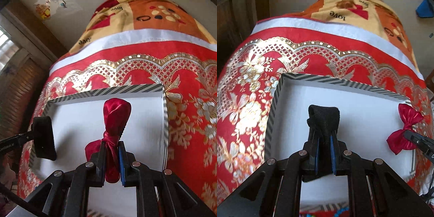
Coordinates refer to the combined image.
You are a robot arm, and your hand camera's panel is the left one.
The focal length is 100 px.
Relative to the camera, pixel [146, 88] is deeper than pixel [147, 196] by 13.2 centimeters.
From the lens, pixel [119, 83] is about 23.3 centimeters away.
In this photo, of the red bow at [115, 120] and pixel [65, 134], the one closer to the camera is the red bow at [115, 120].
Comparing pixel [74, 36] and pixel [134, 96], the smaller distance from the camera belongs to pixel [134, 96].
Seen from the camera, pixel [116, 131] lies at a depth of 11.2 centimeters.
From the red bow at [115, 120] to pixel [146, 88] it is 9.9 centimeters.
